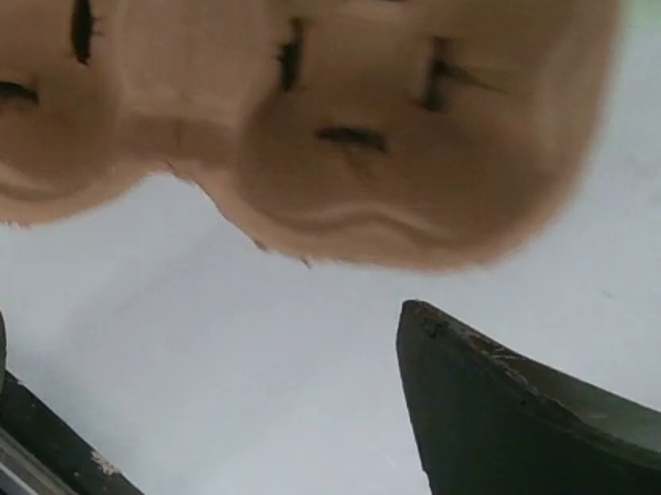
Depth estimate for the point at (630, 410), please. I need it in m. Answer in a sentence.
=> The distance from the camera to the point at (630, 410) is 0.095 m.
Is the point at (197, 272) at a shallower depth than the point at (2, 345)?
=> No
Between the point at (637, 188) and the point at (448, 237), which is nearer the lens? Answer in a sentence.
=> The nearer to the camera, of the point at (448, 237) and the point at (637, 188), is the point at (448, 237).
